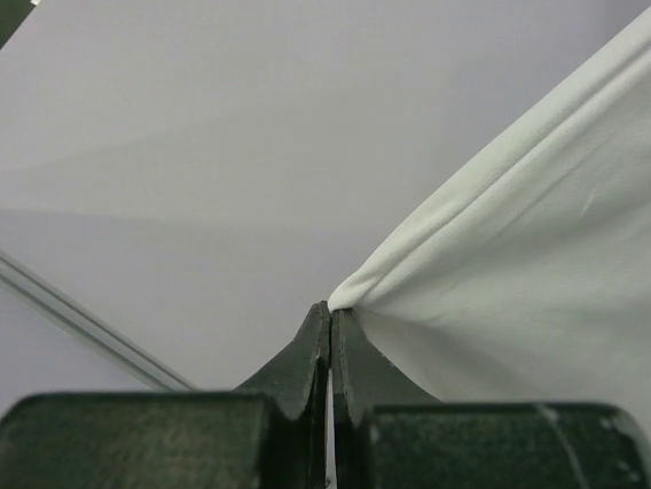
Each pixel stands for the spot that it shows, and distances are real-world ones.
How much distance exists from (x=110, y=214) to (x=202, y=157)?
15.0 cm

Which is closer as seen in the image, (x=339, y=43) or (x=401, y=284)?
(x=401, y=284)

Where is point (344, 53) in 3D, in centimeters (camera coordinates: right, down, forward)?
(2.5, -25.5, 60.5)

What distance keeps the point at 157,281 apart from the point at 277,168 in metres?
0.24

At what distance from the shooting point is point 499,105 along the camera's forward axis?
0.66 metres

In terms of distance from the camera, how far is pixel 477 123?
0.66 meters

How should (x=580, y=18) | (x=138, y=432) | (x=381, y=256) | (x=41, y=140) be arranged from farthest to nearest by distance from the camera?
(x=580, y=18) > (x=41, y=140) > (x=381, y=256) > (x=138, y=432)

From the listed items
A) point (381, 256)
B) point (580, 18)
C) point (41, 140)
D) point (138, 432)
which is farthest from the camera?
point (580, 18)

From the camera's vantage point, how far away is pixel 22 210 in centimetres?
60.9

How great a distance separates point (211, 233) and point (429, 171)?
0.33 metres

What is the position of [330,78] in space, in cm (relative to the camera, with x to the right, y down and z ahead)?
(0.7, -22.4, 61.2)

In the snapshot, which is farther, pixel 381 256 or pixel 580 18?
pixel 580 18

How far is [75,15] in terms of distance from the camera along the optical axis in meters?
0.55

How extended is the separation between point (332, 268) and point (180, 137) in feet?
0.94

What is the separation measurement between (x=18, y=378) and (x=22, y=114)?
0.37 meters

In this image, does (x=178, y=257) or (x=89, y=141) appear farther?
(x=178, y=257)

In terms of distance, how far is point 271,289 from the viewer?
0.70 m

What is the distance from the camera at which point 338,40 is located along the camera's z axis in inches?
23.57

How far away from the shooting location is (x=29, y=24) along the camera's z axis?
548 mm

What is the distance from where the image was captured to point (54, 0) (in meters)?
0.54

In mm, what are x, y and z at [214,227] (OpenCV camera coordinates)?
(-160, -24, 656)

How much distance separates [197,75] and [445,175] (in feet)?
1.23

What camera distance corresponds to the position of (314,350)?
9.9 centimetres
